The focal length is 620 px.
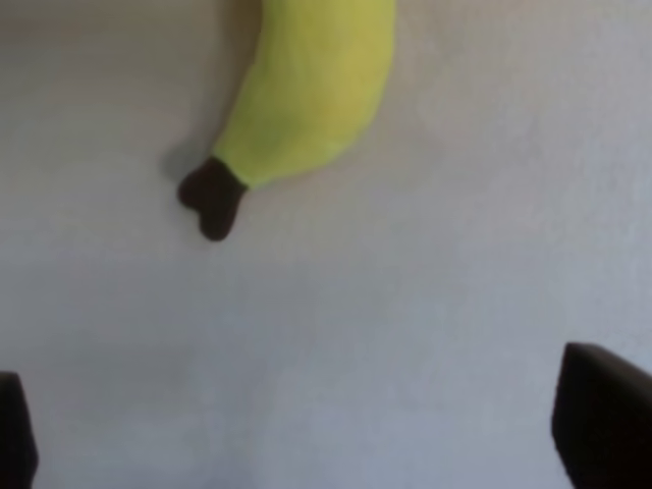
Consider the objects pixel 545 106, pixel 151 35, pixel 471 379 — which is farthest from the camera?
pixel 471 379

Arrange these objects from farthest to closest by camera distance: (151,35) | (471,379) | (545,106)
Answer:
(471,379) > (545,106) > (151,35)

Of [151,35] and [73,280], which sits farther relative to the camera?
[73,280]

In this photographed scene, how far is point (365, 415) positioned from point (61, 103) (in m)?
0.192

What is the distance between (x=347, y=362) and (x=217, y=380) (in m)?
0.061

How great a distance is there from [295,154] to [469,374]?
0.476 ft

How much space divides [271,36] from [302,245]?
93mm

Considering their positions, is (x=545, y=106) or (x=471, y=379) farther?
(x=471, y=379)

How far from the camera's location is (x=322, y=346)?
0.291m

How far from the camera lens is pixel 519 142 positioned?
270mm

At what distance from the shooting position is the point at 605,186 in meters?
0.281

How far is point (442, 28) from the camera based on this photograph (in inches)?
9.95

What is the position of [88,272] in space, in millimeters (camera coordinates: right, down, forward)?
(-104, 6, 268)

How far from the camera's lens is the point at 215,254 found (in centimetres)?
27.1

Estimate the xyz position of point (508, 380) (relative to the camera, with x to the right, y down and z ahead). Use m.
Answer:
(0.086, 0.060, 0.307)

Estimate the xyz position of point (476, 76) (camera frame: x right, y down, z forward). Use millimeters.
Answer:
(60, -75, 260)

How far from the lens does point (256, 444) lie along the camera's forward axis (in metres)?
0.303

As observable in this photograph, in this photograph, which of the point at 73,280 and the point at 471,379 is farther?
the point at 471,379

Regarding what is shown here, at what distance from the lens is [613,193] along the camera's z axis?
11.10 inches

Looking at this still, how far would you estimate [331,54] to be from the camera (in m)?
0.210

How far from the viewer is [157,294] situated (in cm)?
27.4

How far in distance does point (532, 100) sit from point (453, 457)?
17.7 cm

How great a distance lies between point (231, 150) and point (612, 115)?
0.538 feet
